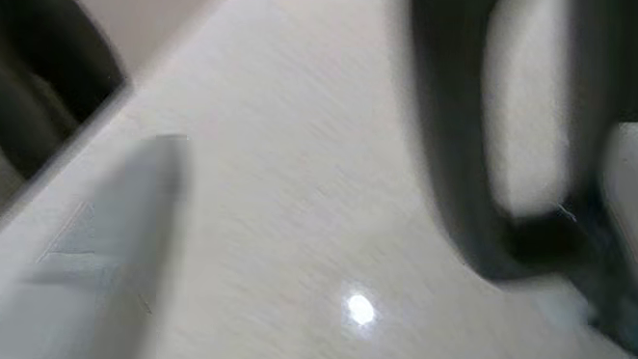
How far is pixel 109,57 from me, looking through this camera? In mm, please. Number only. 1316
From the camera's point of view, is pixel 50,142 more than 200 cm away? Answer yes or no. no
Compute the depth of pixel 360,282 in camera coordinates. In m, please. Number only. 0.345
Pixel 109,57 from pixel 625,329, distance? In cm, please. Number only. 124.0
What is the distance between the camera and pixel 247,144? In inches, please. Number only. 17.9
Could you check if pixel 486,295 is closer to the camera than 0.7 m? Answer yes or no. yes
